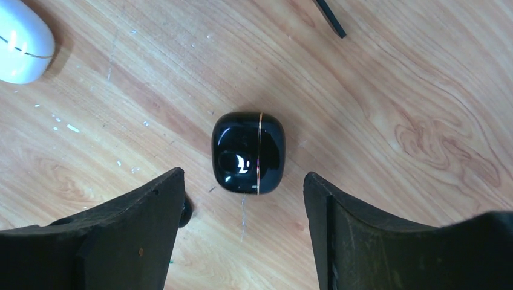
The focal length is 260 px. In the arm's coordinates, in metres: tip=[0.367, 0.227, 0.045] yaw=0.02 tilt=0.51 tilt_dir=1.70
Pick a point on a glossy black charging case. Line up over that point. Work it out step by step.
Glossy black charging case: at (248, 135)
Where the gripper would land: (244, 171)
Error right in the image ~ 0.002 m
Error up in the image ~ 0.021 m
Image right, in the arm's axes = (cos(yaw), sin(yaw)) = (cos(0.02), sin(0.02)) = (1.000, 0.020)
Image up, in the arm's axes = (-sin(yaw), cos(yaw)) = (-0.020, 1.000)
Move = error right * image right + error up * image up = 0.002 * (1.000, 0.020) + 0.021 * (-0.020, 1.000) = (0.002, 0.021) m
Goal = tip + move = (0.367, 0.227) + (0.002, 0.021) = (0.369, 0.248) m
Length of the move = sqrt(0.002**2 + 0.021**2) = 0.021 m
Lined up before the move (within 0.02 m)? 0.021 >= 0.02, so no
